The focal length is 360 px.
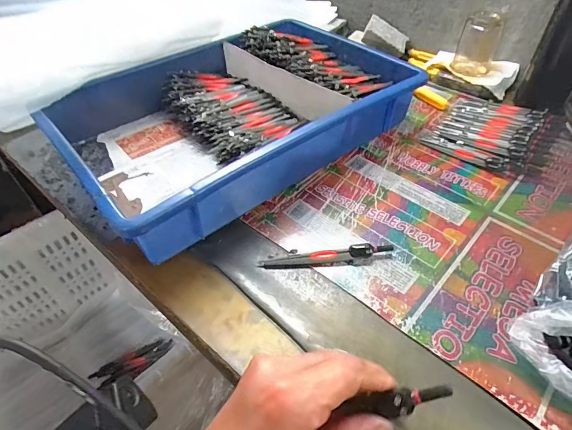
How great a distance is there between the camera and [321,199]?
41.7 centimetres

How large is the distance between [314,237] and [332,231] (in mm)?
21

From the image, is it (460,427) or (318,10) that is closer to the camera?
(460,427)

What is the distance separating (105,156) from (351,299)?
35.8 cm

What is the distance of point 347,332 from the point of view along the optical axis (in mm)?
305

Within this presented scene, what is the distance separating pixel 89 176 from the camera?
1.098ft

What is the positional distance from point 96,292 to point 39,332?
108 millimetres

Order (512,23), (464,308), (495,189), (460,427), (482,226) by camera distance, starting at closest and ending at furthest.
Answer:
(460,427) → (464,308) → (482,226) → (495,189) → (512,23)

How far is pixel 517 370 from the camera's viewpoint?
11.12 inches

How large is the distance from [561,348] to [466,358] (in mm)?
77

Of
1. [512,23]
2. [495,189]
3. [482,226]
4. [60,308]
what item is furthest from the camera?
[60,308]

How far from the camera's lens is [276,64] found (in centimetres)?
49.9

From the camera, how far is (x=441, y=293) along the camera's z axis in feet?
1.086

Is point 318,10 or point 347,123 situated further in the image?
point 318,10

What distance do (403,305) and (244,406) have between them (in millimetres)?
195

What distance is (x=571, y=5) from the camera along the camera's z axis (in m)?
0.451

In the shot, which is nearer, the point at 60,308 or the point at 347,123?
the point at 347,123

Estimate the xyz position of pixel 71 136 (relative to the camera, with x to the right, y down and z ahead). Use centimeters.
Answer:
(-27.3, -10.0, 46.2)

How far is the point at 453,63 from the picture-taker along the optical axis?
1.955 ft

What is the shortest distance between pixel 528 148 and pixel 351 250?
272 mm

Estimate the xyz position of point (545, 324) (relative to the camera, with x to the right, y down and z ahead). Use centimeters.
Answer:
(19.7, 8.2, 27.4)

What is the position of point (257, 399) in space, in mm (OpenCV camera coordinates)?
(-13, 87, 171)

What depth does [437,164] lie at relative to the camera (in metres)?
0.459
